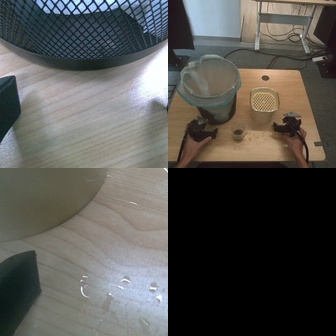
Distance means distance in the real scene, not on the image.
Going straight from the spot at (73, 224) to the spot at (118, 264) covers four centimetres.
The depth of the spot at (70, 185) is eleven centimetres.
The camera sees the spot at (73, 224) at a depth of twelve centimetres.
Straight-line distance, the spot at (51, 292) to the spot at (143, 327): five centimetres.
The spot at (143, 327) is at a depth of nine centimetres.
